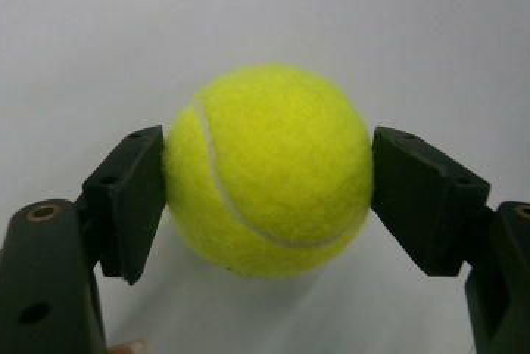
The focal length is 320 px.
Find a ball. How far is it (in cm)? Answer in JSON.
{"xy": [270, 167], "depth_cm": 8.7}
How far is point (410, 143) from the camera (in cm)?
9.6
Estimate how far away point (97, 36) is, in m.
0.167
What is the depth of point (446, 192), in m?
0.077
